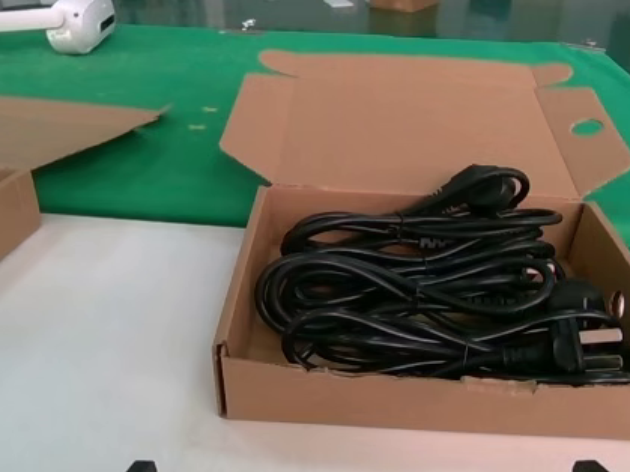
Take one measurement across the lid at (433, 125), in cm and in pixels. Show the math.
Actual size: about 32.2 cm
Edge pixels: (230, 116), (620, 135)
Apparent size = sqrt((620 - 230)^2 + (135 - 116)^2) = 390 px
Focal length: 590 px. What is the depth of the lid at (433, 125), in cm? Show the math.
Depth = focal length * actual size / apparent size = 590 * 32.2 / 390 = 48.7 cm
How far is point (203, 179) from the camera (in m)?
0.528
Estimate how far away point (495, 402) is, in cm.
29.7
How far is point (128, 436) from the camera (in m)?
0.307
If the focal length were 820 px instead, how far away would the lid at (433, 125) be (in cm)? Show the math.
Depth = focal length * actual size / apparent size = 820 * 32.2 / 390 = 67.7 cm
